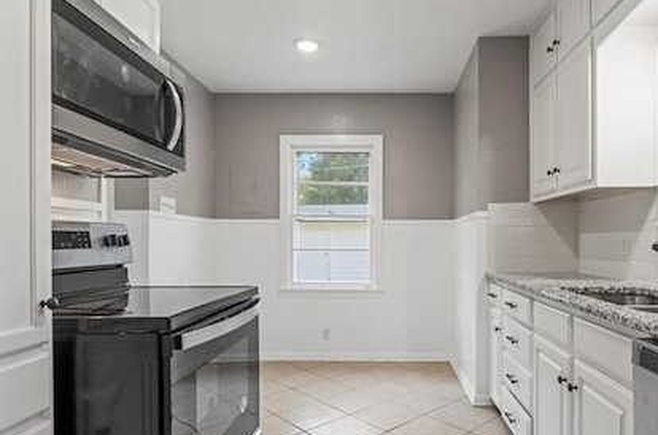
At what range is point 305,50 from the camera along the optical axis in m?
3.54

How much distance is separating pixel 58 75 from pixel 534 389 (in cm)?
212

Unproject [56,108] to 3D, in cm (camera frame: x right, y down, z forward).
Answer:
(-69, -27, 132)

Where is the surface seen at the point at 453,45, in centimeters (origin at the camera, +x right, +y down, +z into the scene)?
(90, -122, 336)

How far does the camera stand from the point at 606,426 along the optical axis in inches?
53.5

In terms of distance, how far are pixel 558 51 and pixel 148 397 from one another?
2692 mm

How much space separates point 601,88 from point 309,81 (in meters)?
2.57

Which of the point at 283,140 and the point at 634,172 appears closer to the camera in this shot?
the point at 634,172

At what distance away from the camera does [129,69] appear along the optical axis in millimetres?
1683

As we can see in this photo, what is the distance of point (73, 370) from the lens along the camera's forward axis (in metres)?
1.29

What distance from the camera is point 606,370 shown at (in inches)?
53.9

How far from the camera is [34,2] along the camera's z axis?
1170 mm

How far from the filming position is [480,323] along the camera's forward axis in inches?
122

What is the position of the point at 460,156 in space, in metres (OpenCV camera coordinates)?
(1.14, -0.52, 3.97)

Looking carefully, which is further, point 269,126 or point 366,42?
point 269,126

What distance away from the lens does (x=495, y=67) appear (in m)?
3.19

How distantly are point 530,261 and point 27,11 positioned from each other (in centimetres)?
285

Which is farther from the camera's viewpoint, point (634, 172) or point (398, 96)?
point (398, 96)

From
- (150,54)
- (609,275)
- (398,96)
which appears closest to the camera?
(150,54)

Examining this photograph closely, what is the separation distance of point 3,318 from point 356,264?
3.54m

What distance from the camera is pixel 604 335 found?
1.38m

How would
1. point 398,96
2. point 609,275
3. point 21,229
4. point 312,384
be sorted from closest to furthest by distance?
point 21,229, point 609,275, point 312,384, point 398,96

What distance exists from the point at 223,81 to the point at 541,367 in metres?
3.51
